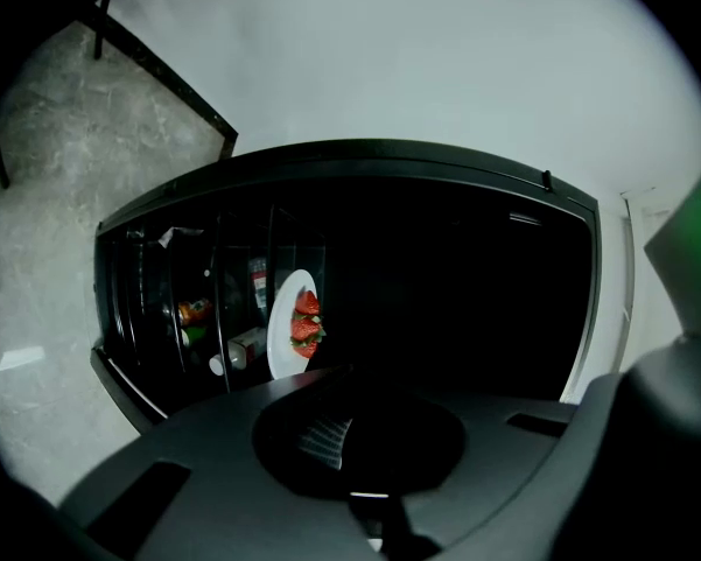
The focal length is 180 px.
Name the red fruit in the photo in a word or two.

Strawberries

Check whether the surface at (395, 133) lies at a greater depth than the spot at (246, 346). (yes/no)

yes

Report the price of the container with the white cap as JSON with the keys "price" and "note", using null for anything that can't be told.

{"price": null, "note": "The price can't be told from the photo."}

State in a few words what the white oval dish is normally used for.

Serving or holding food

